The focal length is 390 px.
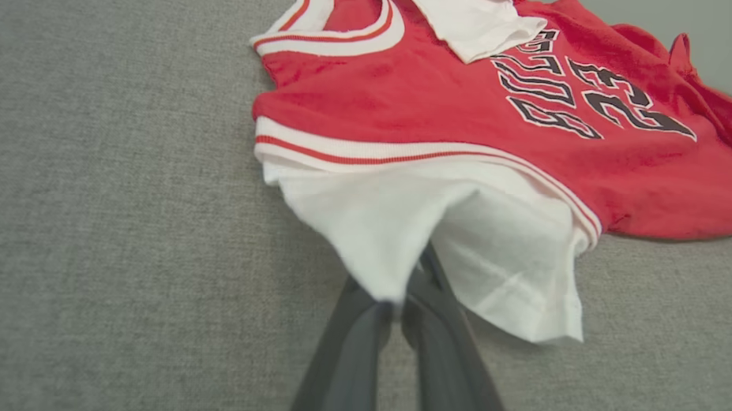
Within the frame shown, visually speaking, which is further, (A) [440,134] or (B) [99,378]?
(A) [440,134]

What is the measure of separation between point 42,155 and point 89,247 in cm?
4.0

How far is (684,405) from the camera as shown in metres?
0.15

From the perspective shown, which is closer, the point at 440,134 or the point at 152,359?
the point at 152,359

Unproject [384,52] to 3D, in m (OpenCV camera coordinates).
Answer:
(0.011, -0.084, 0.211)

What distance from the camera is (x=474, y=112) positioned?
19.8cm

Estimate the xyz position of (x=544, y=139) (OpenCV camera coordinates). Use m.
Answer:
(0.096, -0.036, 0.203)

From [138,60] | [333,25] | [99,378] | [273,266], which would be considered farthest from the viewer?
[333,25]

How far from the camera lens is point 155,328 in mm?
109

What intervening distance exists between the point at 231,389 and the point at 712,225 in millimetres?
251

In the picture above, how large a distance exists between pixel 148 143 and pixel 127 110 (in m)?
0.02

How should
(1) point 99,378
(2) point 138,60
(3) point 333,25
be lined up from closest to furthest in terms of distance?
(1) point 99,378 < (2) point 138,60 < (3) point 333,25

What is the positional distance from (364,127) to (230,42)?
8.3 cm

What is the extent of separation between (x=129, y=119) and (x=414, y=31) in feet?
0.58

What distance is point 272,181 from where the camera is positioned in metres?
0.14

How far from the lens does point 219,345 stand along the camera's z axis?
0.11 m

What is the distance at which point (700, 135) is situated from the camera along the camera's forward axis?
0.910 feet

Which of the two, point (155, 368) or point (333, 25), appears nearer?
point (155, 368)

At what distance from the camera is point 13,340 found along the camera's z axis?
0.10m

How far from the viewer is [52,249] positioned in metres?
0.11

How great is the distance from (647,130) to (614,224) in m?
0.12

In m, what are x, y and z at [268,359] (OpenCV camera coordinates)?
(-0.029, 0.046, 0.113)

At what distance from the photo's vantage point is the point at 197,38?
0.609ft
